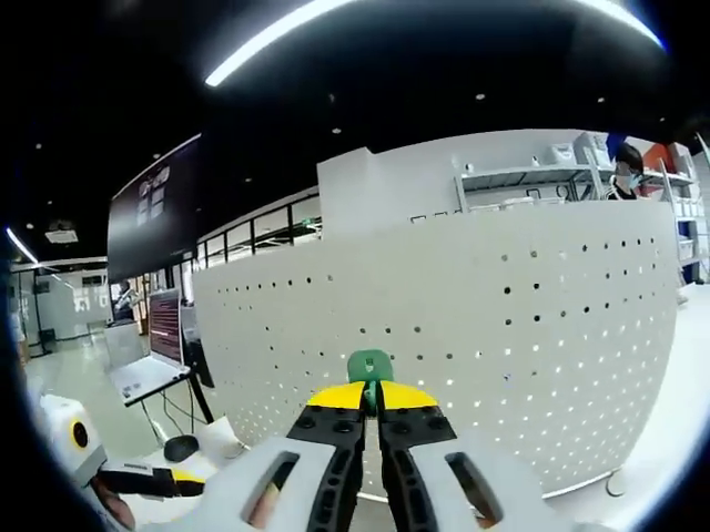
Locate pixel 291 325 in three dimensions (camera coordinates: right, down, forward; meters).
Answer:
(-0.085, 0.058, 0.244)

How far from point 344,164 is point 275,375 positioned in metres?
2.90

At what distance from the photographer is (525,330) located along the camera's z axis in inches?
6.12

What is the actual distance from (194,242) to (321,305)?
1.416 feet

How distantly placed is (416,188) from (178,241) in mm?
2485

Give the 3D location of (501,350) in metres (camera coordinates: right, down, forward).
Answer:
(0.110, 0.065, 0.164)

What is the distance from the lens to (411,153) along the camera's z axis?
8.241ft

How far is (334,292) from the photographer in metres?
0.22

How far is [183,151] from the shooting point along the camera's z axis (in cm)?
43.7

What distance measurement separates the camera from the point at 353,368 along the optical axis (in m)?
0.12

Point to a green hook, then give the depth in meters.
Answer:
[369,366], 0.123 meters

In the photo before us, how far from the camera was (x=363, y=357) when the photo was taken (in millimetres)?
127

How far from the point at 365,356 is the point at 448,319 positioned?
3.39 inches

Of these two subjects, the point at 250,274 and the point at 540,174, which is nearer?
the point at 250,274

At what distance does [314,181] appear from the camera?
3.37 metres

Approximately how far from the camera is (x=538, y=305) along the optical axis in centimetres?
15.1

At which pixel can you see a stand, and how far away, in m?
[198, 397], 0.596 m

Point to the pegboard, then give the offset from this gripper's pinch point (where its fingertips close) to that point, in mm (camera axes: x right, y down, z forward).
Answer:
(499, 333), offset (95, -6, 37)

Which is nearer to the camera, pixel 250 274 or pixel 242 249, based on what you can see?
pixel 250 274
